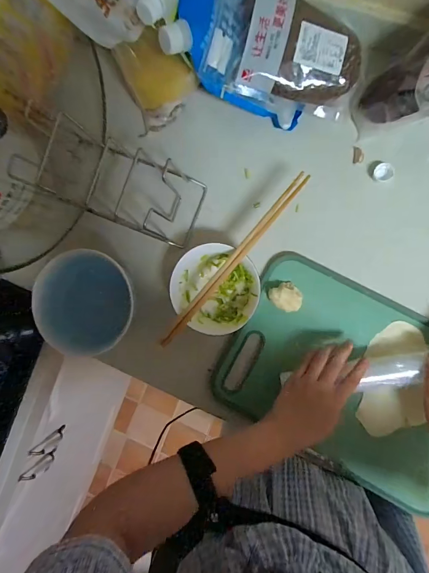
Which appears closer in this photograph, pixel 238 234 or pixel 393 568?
pixel 393 568

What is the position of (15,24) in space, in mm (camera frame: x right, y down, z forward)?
(-281, -370, 453)

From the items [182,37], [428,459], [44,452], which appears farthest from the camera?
[44,452]

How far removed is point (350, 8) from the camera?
0.420 metres

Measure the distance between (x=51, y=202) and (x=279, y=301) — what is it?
0.401m

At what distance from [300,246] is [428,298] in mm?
195

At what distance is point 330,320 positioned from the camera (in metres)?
0.467

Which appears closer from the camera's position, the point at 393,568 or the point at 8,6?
the point at 393,568

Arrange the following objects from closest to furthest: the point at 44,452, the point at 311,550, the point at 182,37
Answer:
the point at 311,550
the point at 182,37
the point at 44,452

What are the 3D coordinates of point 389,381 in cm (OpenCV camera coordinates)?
(22.7, 12.3, 41.6)

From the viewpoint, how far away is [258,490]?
1.181 feet

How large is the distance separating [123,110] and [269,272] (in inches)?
12.73

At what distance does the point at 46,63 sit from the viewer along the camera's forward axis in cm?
49.7

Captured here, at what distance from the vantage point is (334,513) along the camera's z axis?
0.377 metres

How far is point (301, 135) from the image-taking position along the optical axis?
46.5cm

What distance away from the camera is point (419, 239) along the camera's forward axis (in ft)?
1.505

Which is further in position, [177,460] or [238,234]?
[238,234]

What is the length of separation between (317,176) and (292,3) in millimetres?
209

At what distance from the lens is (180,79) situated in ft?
1.476

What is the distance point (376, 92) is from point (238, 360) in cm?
41.7

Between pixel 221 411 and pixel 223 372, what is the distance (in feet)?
0.198

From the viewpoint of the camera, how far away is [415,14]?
1.305 feet

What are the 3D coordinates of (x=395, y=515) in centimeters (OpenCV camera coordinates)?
(24.5, 31.1, 43.5)
